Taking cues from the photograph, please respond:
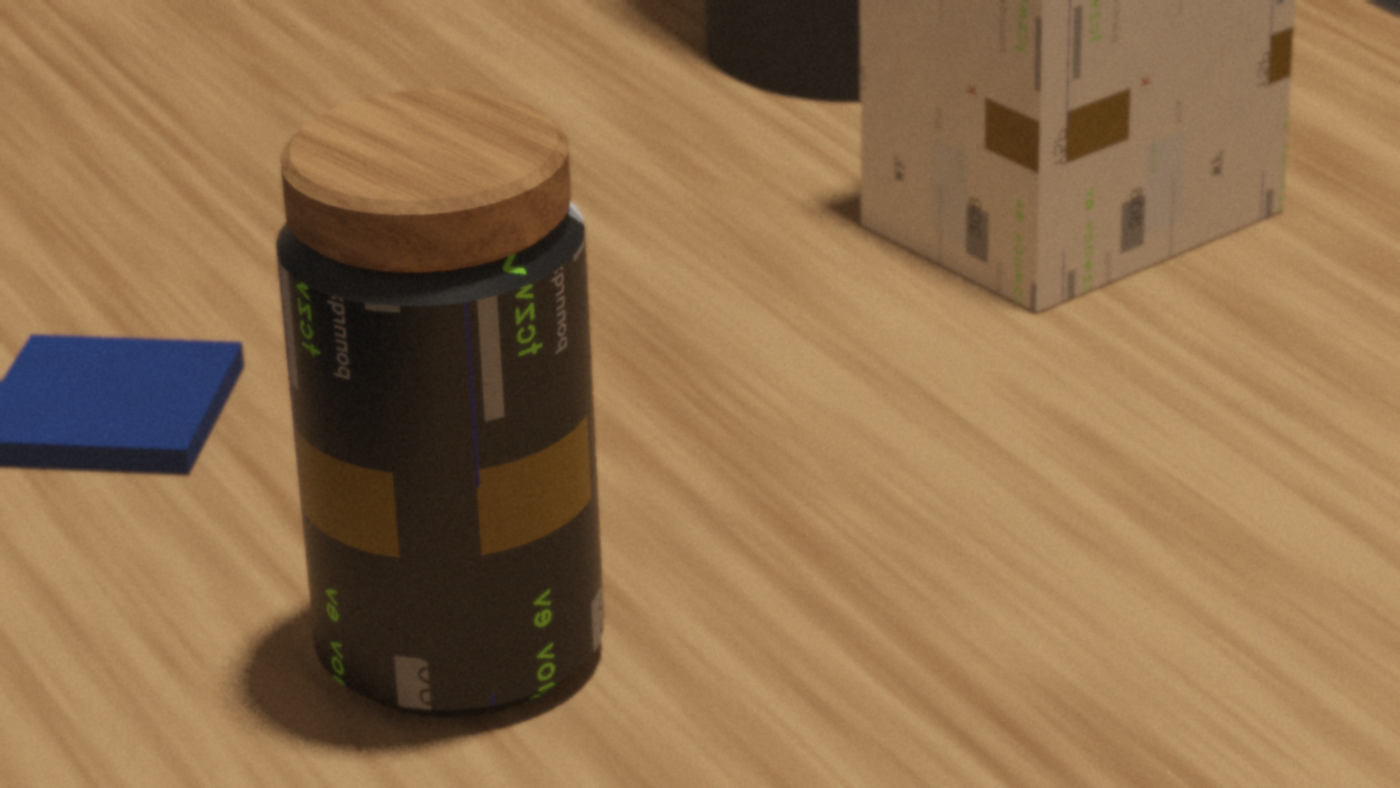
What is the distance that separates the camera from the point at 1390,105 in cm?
96.3

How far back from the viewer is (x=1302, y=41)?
3.293ft

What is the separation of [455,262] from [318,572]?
8.2 cm

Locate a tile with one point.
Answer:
[114, 402]

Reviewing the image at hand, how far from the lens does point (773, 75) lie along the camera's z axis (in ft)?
3.210

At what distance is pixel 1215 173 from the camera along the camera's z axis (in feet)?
2.895

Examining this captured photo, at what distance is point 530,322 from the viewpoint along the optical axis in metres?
0.669

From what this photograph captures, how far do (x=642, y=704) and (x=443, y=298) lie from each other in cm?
10.4

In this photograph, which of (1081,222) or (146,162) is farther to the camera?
(146,162)

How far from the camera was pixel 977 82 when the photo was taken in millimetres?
848

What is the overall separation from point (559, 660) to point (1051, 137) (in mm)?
208

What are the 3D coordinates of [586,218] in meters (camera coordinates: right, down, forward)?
(-0.030, -0.046, 0.914)

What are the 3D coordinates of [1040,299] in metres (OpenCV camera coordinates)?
(0.084, -0.023, 0.858)

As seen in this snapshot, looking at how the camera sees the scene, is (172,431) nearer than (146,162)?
Yes

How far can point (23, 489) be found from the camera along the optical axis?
2.617 feet

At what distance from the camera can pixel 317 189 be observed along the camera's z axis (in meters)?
0.660

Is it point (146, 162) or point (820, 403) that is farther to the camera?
point (146, 162)

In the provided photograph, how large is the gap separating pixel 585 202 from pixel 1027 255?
131 mm
